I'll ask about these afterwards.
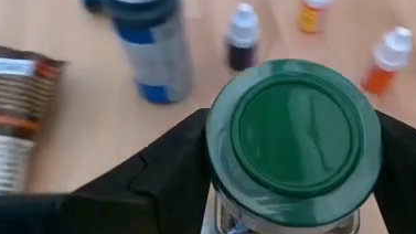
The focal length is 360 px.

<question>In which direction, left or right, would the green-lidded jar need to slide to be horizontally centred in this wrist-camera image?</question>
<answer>left</answer>
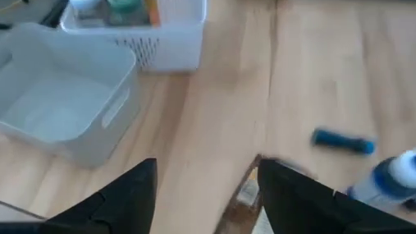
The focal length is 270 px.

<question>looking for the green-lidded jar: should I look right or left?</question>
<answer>left</answer>
